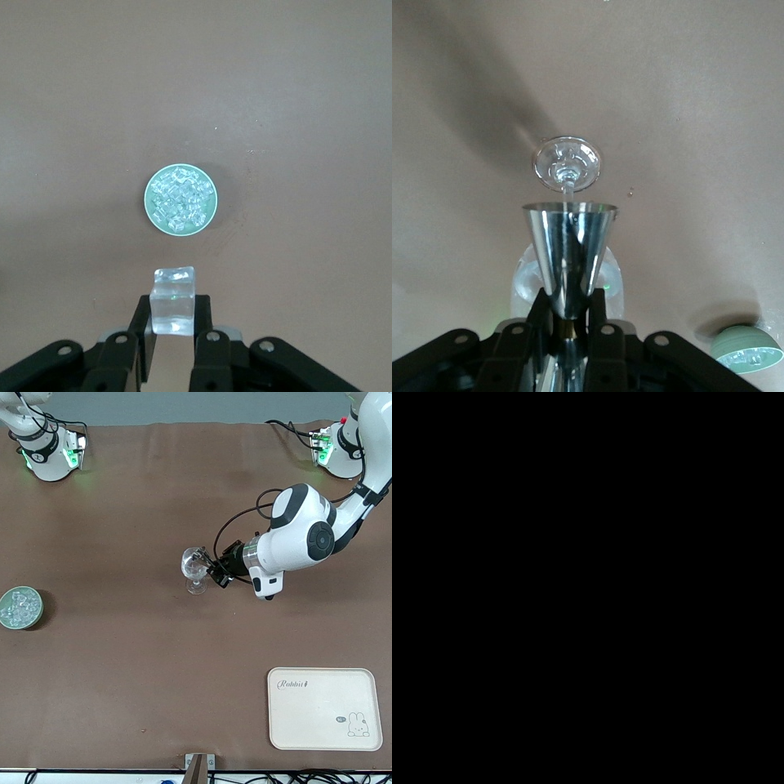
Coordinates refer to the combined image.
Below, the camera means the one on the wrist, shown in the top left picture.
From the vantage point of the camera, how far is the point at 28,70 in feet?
1.964

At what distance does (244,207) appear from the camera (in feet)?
2.076

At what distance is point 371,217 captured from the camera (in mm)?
634

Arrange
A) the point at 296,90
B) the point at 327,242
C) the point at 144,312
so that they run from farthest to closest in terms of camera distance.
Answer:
the point at 327,242 → the point at 296,90 → the point at 144,312

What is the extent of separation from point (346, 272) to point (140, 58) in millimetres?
592

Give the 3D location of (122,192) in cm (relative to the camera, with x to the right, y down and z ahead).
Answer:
(-14.7, -0.7, 63.0)

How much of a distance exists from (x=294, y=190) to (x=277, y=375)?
22.06 inches

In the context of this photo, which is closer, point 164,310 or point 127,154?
point 164,310

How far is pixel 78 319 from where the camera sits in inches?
26.39

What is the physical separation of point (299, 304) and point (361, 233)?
0.194 metres

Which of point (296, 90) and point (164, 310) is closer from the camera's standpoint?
point (164, 310)

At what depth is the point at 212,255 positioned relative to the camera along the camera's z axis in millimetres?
647

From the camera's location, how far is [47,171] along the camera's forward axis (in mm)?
625

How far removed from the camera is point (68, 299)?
66.4 centimetres

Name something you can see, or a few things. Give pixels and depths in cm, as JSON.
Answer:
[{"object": "ice cube", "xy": [174, 300], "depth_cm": 14.3}]

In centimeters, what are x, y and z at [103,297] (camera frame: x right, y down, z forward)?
(-19.5, 21.4, 66.3)

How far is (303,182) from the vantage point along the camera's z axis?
24.59 inches

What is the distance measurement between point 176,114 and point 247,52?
0.574 feet
